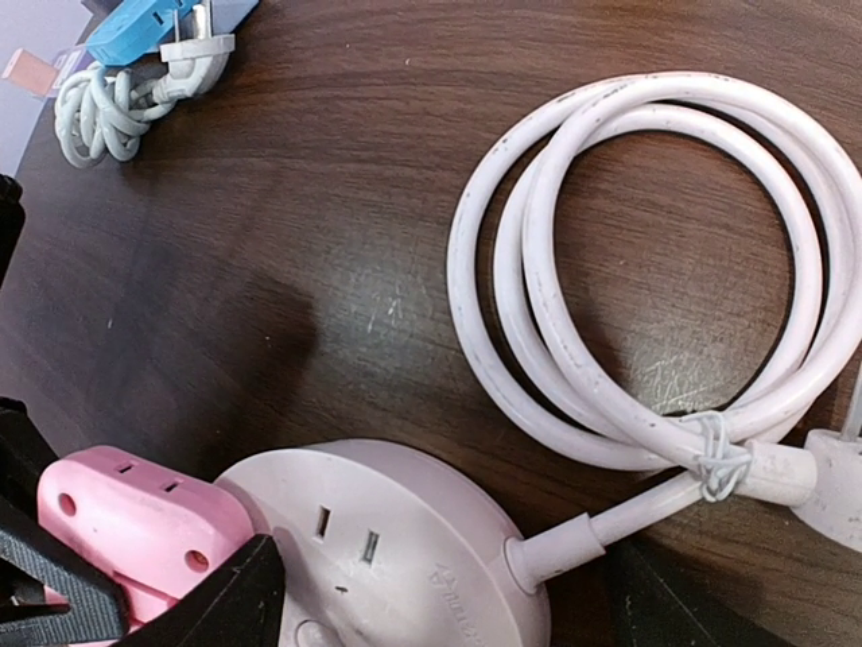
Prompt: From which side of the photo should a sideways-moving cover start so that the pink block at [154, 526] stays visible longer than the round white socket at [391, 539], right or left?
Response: right

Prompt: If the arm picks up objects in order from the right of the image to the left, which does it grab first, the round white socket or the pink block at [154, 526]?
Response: the round white socket

